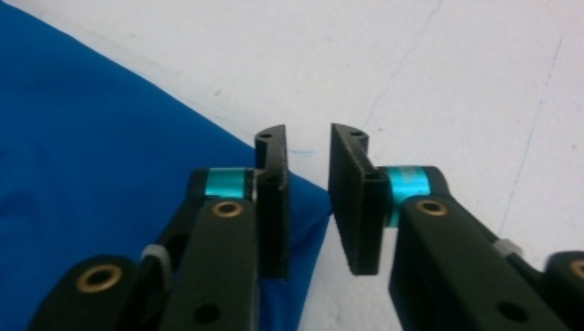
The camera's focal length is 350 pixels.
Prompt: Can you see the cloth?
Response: Yes

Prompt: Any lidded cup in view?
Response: No

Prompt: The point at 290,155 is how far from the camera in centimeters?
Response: 16.4

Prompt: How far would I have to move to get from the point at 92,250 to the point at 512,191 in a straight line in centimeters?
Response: 17.8

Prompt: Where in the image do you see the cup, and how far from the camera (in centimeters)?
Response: Not visible

